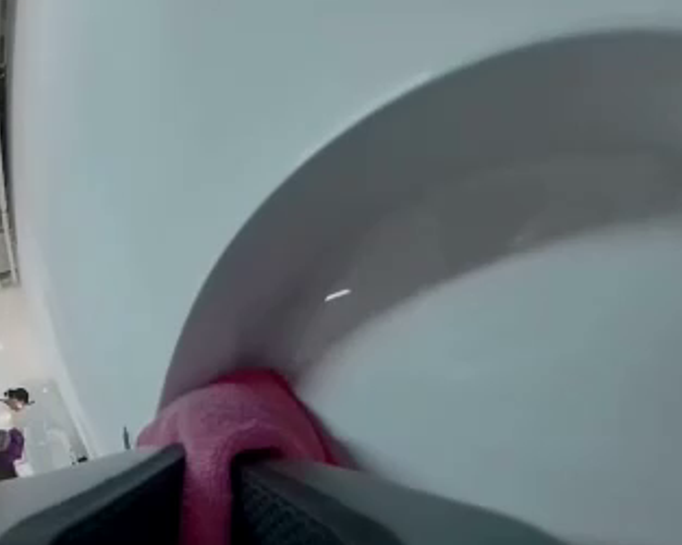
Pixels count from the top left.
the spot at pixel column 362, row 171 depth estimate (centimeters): 8.1
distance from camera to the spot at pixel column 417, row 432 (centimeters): 10.0
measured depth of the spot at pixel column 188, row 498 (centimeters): 8.0
